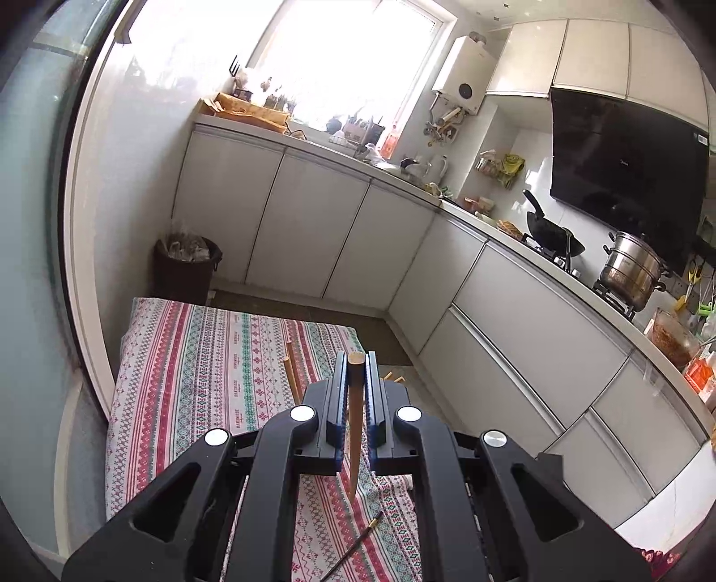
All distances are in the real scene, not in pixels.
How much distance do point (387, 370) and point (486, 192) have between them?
4.373 ft

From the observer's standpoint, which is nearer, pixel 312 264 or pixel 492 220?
pixel 312 264

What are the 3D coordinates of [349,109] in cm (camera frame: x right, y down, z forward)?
(-5.7, -119.9, 151.6)

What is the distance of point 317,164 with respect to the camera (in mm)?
1054

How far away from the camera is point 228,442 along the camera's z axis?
63mm

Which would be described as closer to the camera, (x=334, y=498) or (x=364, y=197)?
(x=334, y=498)

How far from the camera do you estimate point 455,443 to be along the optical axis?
2.63 inches

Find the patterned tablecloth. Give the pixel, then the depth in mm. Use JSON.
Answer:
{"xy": [202, 372], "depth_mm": 473}

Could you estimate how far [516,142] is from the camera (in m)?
1.498

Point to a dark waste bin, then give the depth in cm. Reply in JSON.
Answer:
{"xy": [186, 269], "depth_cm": 83.6}

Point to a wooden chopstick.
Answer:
(355, 430)

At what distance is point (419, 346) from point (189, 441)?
114.6 centimetres

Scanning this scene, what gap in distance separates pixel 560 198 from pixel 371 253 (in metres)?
1.124

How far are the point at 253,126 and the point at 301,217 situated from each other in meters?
0.455

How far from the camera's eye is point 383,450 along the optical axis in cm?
6.9

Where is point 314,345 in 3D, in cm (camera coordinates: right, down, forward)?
(-11.2, 13.6, 70.5)

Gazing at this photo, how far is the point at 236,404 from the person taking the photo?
0.455m

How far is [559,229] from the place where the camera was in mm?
892

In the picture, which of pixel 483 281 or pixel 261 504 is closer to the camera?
pixel 261 504

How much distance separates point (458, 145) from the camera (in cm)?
164.5
